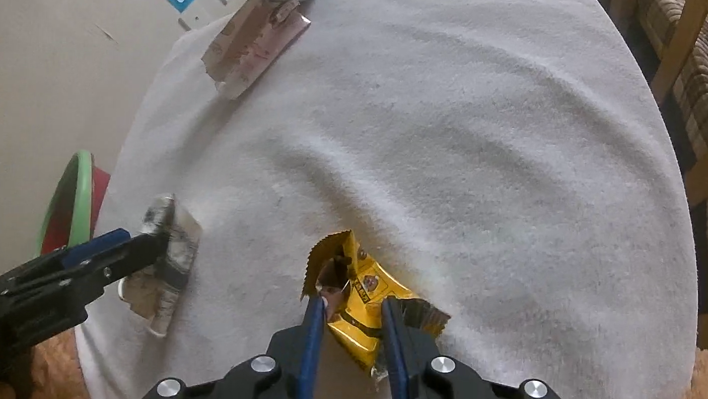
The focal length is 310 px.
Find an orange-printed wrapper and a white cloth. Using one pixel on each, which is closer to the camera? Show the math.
Orange-printed wrapper: pixel (340, 272), depth: about 13.4 cm
White cloth: pixel (469, 114), depth: about 16.4 cm
Comparison: 13.4 < 16.4
Answer: orange-printed wrapper
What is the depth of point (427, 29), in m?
0.20
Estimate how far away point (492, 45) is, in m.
0.17
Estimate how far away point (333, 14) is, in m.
0.24
